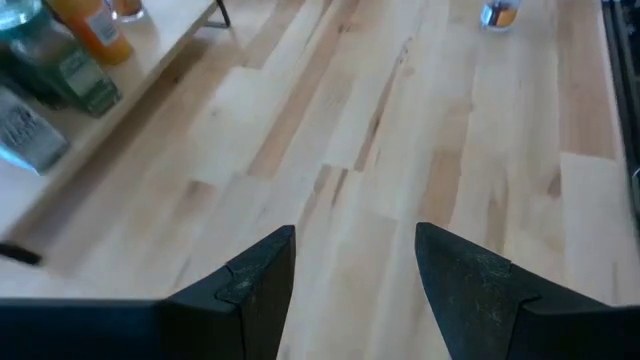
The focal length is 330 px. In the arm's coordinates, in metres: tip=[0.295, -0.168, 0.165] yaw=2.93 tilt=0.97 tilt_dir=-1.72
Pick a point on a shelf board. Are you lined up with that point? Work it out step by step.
Shelf board: at (158, 34)
Going straight down, the gripper lands at: (357, 334)
Offset right in the picture ~ -0.241 m
Offset up in the picture ~ 0.361 m
Picture right, in the arm's axes = (cos(yaw), sin(yaw)) = (cos(2.93), sin(2.93)) = (-0.978, 0.210)
Picture up, in the arm's axes = (-sin(yaw), cos(yaw)) = (-0.210, -0.978)
Move = offset right * picture right + offset up * picture up = -0.241 * (-0.978, 0.210) + 0.361 * (-0.210, -0.978) = (0.160, -0.404) m
New position = tip + move = (0.295, -0.168) + (0.160, -0.404) = (0.455, -0.572) m
Length of the move = sqrt(0.160**2 + (-0.404)**2) = 0.435 m
Lined up (within 0.02 m)? 0.435 >= 0.02, so no
